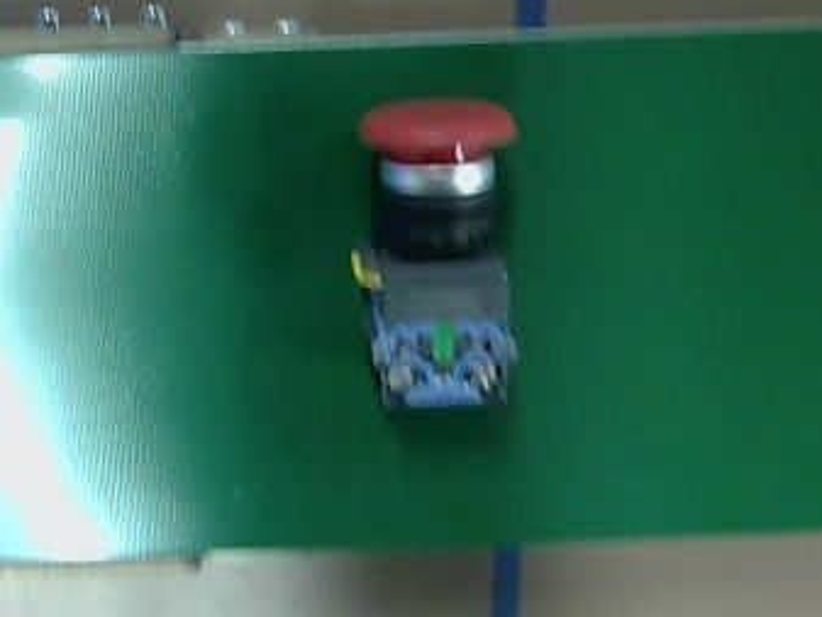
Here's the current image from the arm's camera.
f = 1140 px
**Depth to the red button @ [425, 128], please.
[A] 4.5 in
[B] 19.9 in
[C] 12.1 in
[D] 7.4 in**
C

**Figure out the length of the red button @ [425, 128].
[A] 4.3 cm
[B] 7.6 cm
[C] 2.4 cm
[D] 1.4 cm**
A

